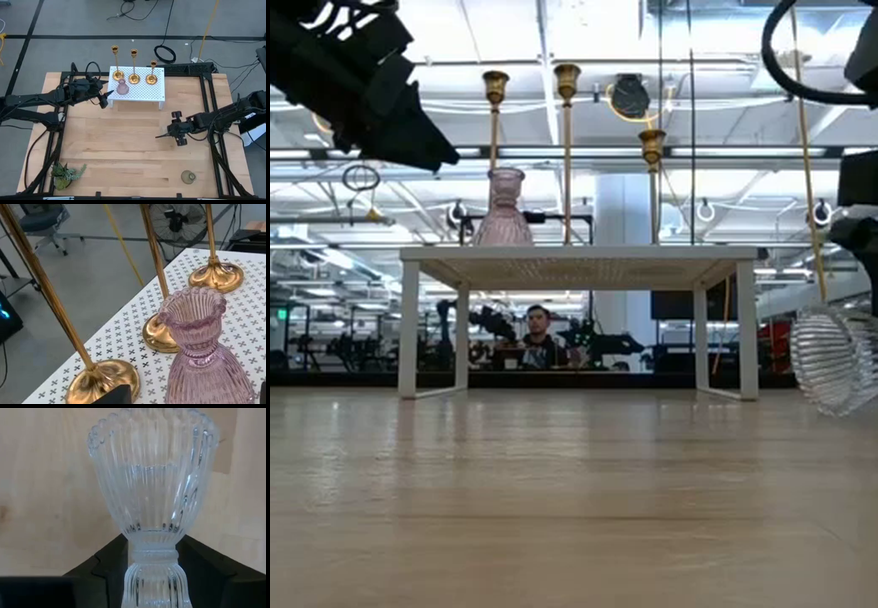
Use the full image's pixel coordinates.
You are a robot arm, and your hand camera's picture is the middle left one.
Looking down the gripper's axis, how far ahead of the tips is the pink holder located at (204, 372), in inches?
2.2 inches
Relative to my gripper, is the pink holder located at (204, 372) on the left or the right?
right
